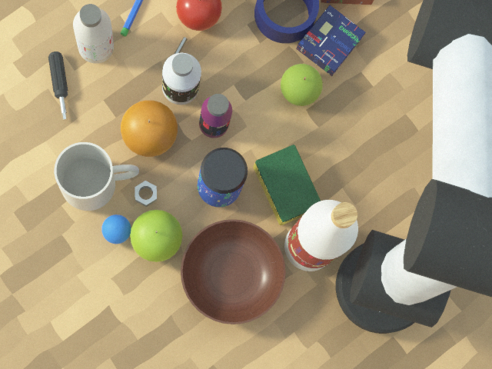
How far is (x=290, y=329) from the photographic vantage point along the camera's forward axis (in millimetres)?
1540

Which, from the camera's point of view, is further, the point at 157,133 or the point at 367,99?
the point at 367,99

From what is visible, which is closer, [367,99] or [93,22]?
[93,22]

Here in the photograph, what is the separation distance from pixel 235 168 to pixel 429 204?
0.40 metres

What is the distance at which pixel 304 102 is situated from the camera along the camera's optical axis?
5.139ft

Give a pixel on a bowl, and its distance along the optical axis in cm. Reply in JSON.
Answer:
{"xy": [233, 271], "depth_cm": 154.5}

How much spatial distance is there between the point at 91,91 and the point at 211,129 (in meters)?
0.20

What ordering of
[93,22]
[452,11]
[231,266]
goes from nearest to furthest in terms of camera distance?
[452,11]
[93,22]
[231,266]

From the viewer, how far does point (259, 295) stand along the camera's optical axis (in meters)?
1.53

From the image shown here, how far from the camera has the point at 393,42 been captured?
1638 millimetres

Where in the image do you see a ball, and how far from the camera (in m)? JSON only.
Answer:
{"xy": [116, 229], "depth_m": 1.503}

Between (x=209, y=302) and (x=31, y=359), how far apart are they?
0.27 m

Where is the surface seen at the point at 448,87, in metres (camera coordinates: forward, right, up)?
(1.200, 0.233, 0.112)

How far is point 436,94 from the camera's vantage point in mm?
1217

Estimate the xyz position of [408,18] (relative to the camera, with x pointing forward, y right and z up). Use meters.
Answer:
(1.647, 0.257, 0.263)

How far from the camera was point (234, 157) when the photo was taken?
4.779 feet

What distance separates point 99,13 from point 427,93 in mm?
524

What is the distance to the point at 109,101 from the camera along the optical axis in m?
1.58

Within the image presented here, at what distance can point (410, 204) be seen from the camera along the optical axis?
1.59m
